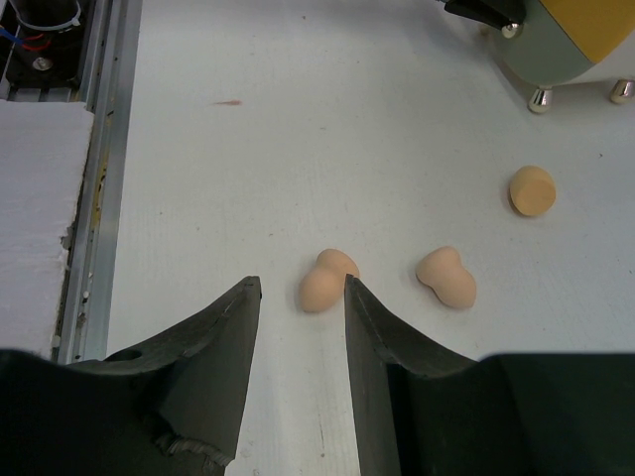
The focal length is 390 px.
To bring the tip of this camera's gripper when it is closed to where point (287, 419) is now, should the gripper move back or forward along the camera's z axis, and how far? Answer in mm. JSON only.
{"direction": "forward", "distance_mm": 136}

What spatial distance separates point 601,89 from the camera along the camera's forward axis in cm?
51.4

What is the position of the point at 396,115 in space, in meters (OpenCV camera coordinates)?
(0.091, -0.149, 0.449)

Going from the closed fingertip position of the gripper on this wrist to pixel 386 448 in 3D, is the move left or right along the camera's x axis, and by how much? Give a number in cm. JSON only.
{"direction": "right", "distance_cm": 1.8}

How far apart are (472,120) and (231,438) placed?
45.7 centimetres

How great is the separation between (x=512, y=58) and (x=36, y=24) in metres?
0.554

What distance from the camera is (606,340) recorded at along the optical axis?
1.129 ft

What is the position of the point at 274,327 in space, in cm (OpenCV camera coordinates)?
(-3.5, 6.8, 31.7)

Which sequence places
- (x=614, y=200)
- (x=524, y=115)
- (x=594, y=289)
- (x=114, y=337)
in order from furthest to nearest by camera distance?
(x=524, y=115), (x=614, y=200), (x=594, y=289), (x=114, y=337)

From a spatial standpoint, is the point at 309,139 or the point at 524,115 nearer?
the point at 309,139

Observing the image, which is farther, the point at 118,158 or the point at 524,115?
the point at 524,115

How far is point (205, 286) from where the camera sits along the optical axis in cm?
32.8

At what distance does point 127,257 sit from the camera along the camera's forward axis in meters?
0.332

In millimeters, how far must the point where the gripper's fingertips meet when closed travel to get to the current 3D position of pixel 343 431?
186

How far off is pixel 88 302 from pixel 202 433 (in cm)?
28.8

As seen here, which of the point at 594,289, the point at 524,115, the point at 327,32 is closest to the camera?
the point at 594,289

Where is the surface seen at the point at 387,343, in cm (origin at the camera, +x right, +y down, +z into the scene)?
(1.5, 2.2, 8.5)

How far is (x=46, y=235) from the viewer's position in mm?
330

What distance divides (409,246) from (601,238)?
8.25 inches

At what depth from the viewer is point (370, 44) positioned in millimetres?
506

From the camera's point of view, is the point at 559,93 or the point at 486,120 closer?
the point at 486,120

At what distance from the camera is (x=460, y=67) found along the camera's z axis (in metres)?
0.503

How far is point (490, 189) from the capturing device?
0.412 meters

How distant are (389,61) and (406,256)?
0.907 feet

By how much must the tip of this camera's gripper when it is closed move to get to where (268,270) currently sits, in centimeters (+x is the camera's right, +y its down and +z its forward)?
(-3.7, 0.6, 19.1)

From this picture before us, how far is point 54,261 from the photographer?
32.0cm

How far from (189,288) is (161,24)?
0.358m
